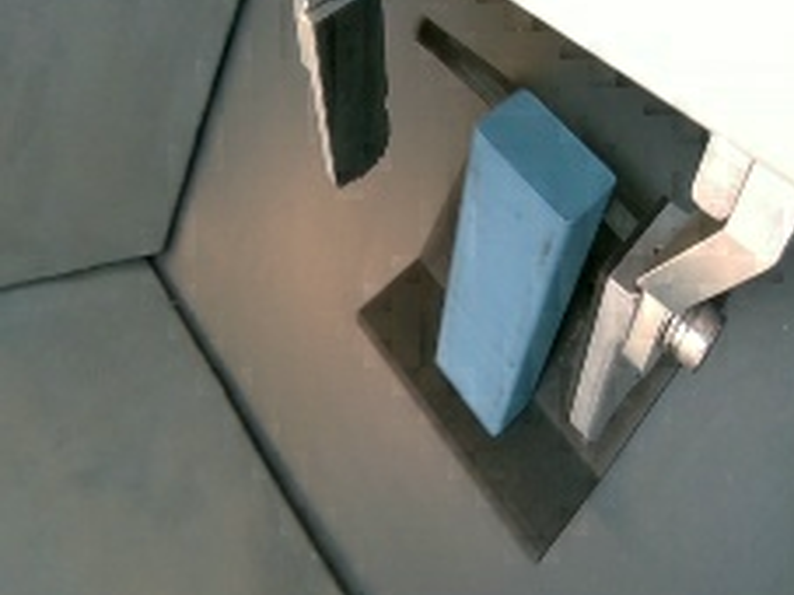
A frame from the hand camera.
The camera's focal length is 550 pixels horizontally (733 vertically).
| depth at the block at pixel 536,197 | 6 inches |
